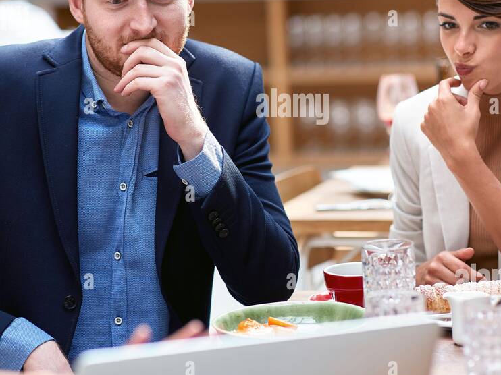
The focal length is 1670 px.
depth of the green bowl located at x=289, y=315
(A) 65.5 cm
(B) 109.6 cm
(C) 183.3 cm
(C) 183.3 cm
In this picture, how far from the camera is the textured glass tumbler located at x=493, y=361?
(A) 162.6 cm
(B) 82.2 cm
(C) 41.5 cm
(A) 162.6 cm
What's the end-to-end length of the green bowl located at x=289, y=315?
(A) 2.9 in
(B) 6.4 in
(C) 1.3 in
(B) 6.4 in
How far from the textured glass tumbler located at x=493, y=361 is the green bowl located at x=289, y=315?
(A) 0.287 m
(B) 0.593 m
(A) 0.287 m
